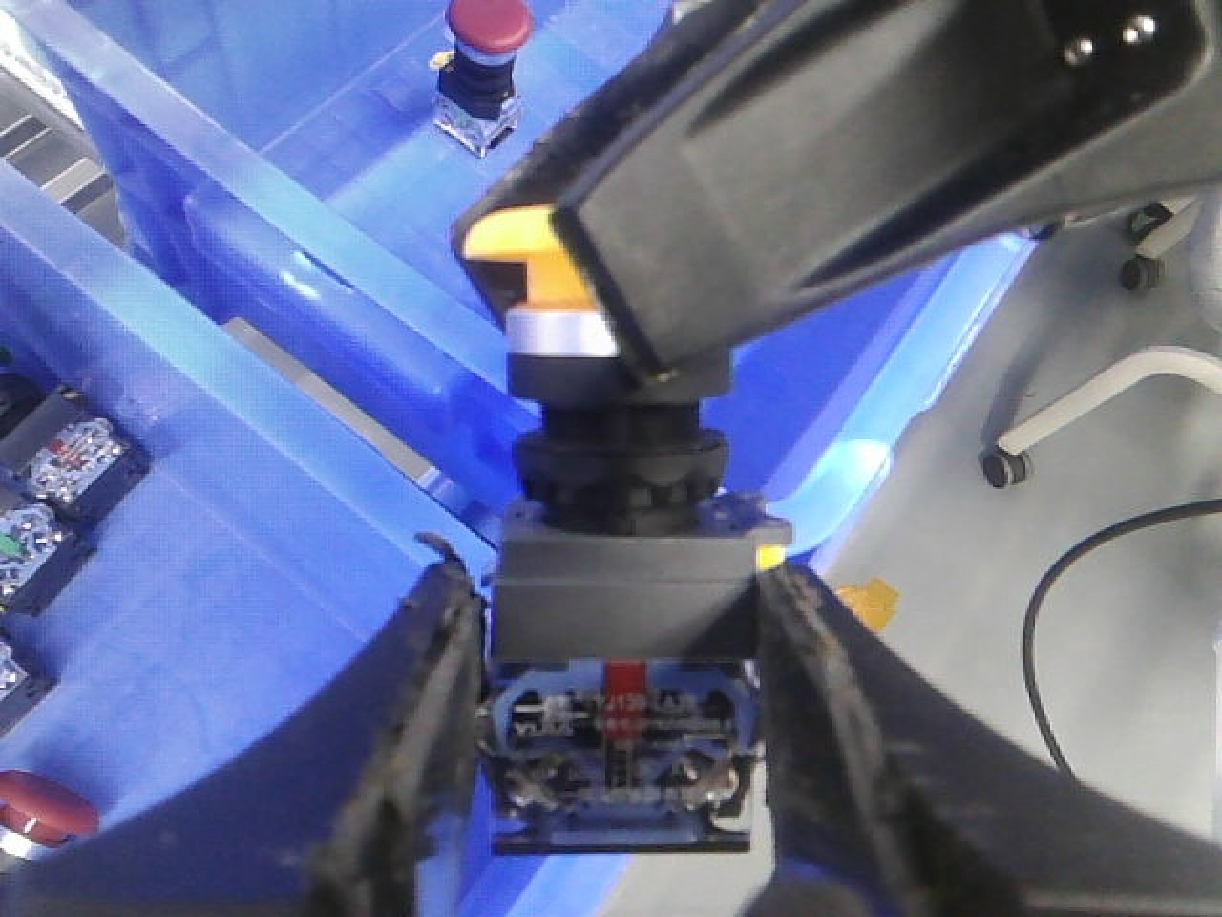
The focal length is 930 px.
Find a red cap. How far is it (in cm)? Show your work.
Pixel: (35, 797)
Edge pixels: (31, 837), (57, 784)
Size in the image = sqrt((57 - 31)^2 + (837 - 784)^2) = 59 px
Physical size ≈ 2.0 cm
Depth = focal length * physical size / size in the image = 930 * 2.0 / 59 = 31.5 cm
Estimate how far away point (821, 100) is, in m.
0.093
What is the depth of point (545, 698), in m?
0.117
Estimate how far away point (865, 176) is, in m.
0.096
